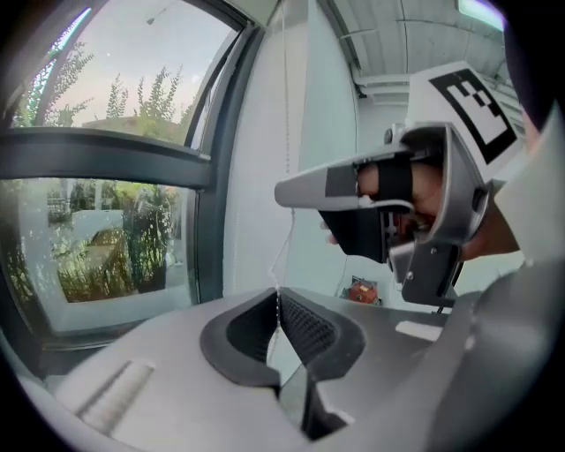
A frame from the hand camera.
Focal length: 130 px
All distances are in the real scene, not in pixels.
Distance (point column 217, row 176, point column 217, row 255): 23.2 cm
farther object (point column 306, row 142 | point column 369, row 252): point column 306, row 142
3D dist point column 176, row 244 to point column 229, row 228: 27.8 cm
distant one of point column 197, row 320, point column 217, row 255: point column 217, row 255
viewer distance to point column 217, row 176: 33.6 cm
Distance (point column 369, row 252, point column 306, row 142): 22.1 cm
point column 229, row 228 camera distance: 36.7 cm
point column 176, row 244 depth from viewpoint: 44.2 cm
